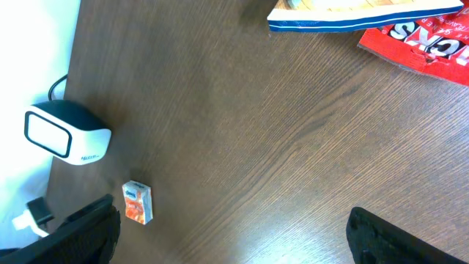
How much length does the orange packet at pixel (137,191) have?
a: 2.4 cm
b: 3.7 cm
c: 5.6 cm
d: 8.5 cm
d
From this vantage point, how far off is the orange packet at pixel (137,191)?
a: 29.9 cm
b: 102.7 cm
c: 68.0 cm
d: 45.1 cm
d
